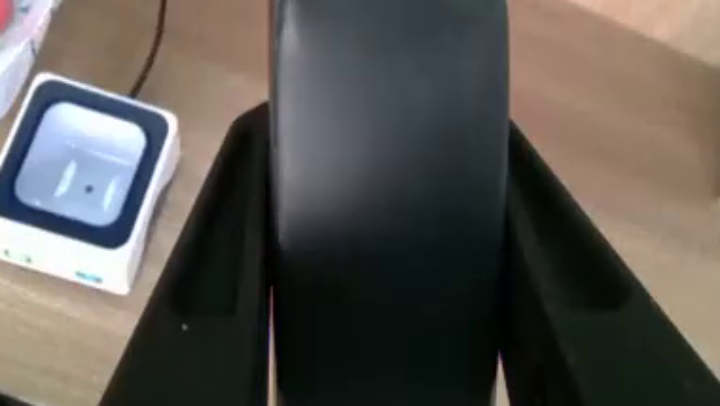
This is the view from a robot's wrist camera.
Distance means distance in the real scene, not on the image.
The straight-line distance between point 694,181 and point 641,236 is 88 millimeters.
Point 63,175 appears at a camera distance of 368 millimeters.
The nearer to the camera, of point 88,33 and point 641,236, is point 88,33.
Seen from the camera, point 584,90 lies at a depth of 579 millimeters.
distance from point 575,101 to point 88,33 is roughly 424 millimeters
The camera sees point 607,12 at a depth of 599 millimeters.
Looking through the camera, point 575,101 is about 571 millimeters away.
The distance separating point 607,12 and point 63,175 is roughly 507 millimeters.
